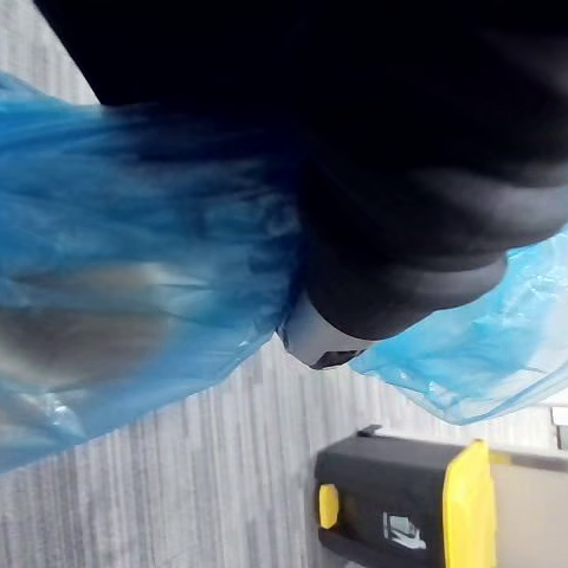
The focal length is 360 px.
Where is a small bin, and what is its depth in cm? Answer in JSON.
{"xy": [402, 502], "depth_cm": 94.4}
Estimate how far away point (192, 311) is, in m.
0.096
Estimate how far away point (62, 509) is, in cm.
59.1
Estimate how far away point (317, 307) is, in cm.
9.1
